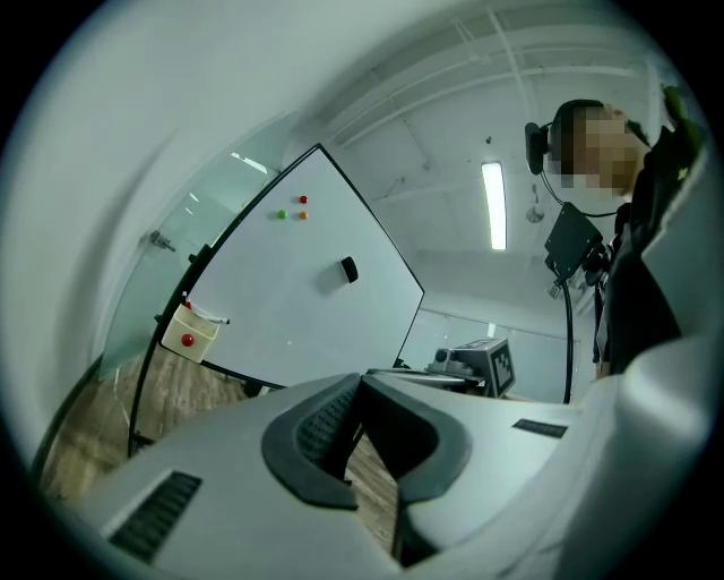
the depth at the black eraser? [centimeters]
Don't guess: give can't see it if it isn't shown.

around 68.8 centimetres

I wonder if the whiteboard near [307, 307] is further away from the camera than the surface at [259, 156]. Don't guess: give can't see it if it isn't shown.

nope

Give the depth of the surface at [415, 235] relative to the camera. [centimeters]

around 347.4 centimetres

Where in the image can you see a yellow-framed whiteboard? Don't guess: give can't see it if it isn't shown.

can't see it

